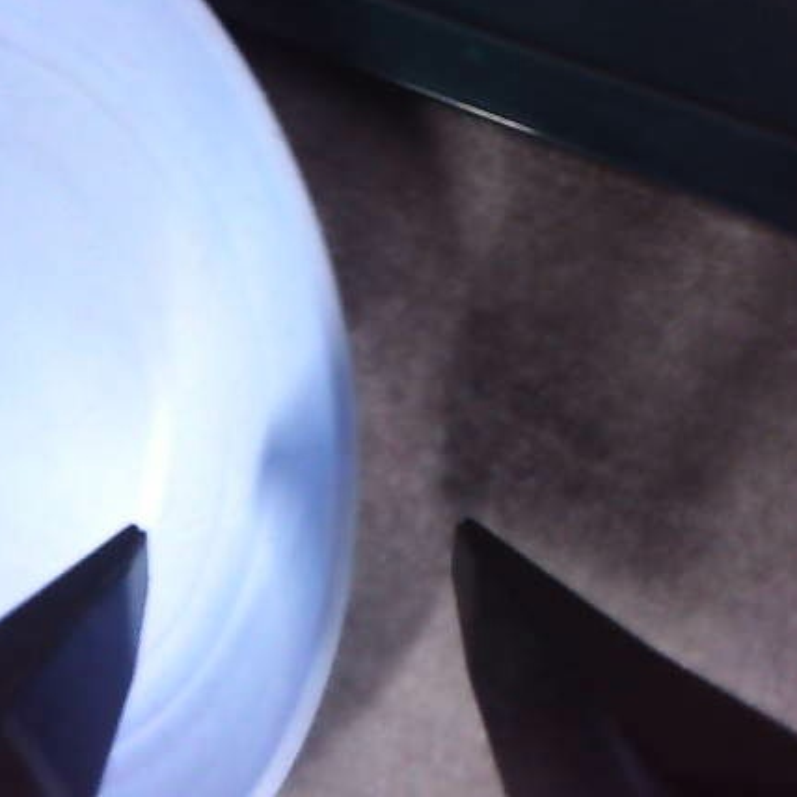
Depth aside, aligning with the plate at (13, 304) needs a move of 0.053 m to the left and 0.023 m up.
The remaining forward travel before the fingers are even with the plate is 0.043 m.
